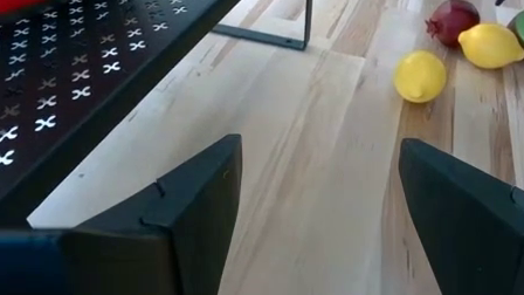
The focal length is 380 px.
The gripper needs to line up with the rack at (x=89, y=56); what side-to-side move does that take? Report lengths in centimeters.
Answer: left by 9.1 centimeters
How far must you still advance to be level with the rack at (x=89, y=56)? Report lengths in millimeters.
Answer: around 51 millimeters
